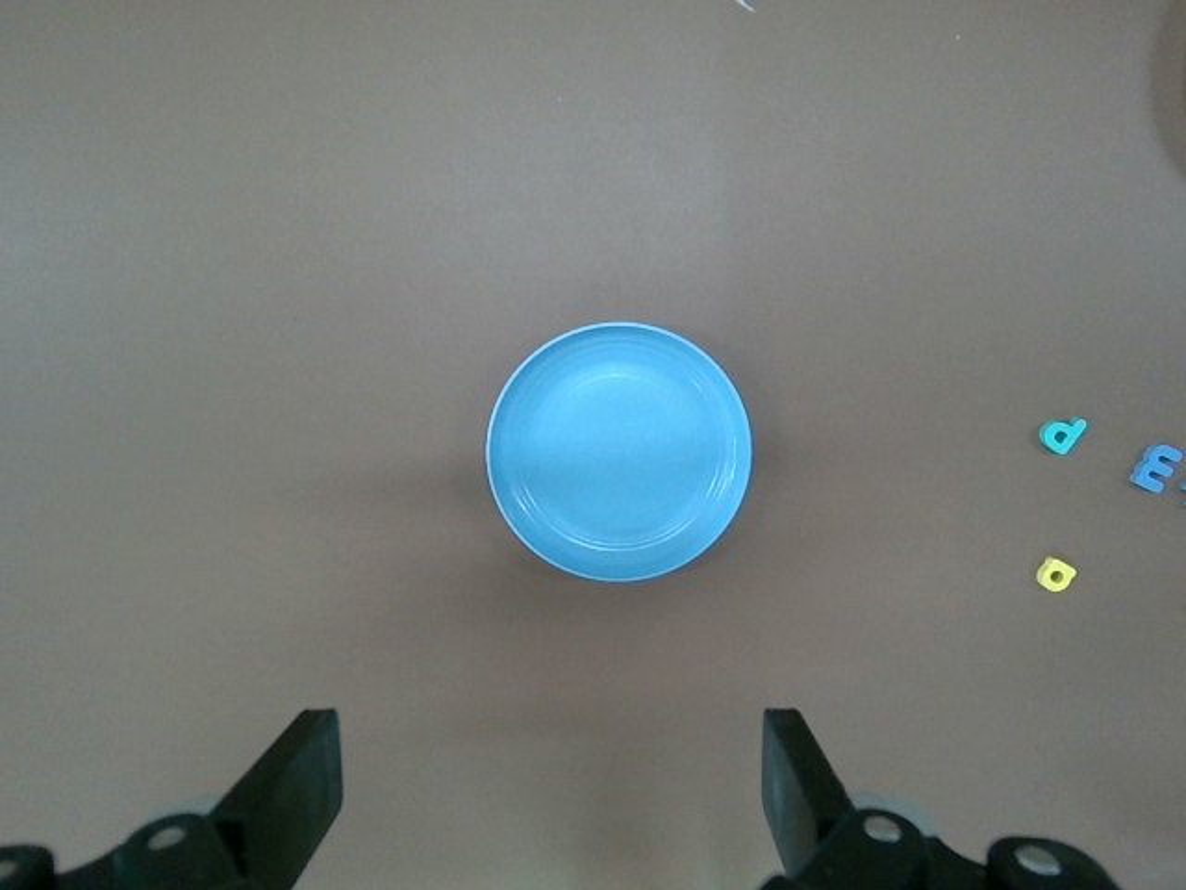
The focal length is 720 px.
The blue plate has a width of 19.5 cm.
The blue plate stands 2.0 cm high.
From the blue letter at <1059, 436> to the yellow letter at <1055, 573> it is 11.4 cm.
